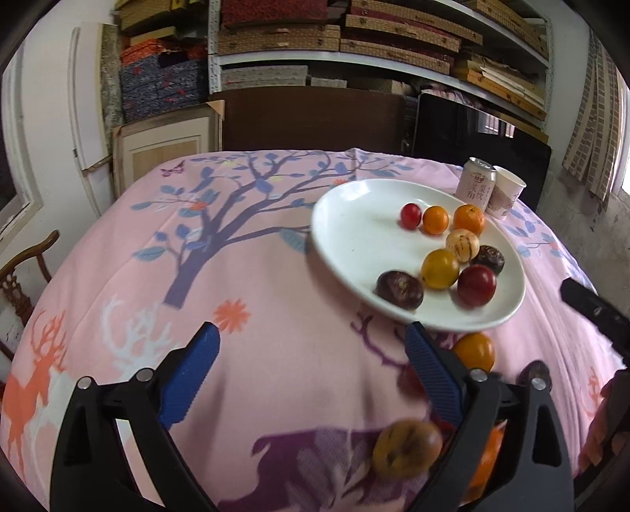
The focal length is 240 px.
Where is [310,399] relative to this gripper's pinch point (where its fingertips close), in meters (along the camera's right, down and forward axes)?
(0.000, 0.059, 0.012)

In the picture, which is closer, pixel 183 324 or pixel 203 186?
pixel 183 324

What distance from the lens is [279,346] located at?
17.3cm

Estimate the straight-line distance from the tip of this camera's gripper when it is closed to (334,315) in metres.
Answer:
0.069

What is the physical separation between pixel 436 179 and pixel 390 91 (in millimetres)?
758

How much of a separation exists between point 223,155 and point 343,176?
0.270 meters

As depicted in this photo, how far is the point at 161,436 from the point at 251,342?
13.4 cm

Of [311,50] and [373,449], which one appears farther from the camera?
[311,50]

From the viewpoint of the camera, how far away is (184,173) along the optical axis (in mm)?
417

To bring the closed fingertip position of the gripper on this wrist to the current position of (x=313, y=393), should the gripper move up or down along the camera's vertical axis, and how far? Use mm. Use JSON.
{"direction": "down", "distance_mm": 56}

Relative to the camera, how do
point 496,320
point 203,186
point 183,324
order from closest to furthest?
point 496,320 → point 183,324 → point 203,186

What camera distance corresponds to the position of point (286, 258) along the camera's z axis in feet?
0.797

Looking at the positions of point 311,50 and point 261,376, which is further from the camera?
point 311,50

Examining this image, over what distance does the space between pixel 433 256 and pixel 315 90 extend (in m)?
0.987

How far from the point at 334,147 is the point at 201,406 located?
1081mm

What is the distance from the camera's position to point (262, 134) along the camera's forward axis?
3.156 feet

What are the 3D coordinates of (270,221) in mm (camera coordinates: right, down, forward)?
(-49, -46, 290)

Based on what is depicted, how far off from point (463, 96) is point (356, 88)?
0.596 meters

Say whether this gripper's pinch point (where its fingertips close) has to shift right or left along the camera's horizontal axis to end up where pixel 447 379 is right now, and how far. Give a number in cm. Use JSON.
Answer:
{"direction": "right", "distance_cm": 4.8}

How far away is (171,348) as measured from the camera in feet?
0.529

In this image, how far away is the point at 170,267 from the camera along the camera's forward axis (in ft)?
0.743

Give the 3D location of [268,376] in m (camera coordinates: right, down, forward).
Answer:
(-0.030, 0.082, 0.154)

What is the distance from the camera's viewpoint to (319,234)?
0.723 feet

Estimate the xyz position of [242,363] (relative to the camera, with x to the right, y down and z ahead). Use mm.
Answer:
(-50, 76, 160)

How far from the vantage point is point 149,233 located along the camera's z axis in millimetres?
267

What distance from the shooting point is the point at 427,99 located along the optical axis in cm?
78.4

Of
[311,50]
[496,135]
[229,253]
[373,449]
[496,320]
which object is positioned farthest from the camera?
[496,135]
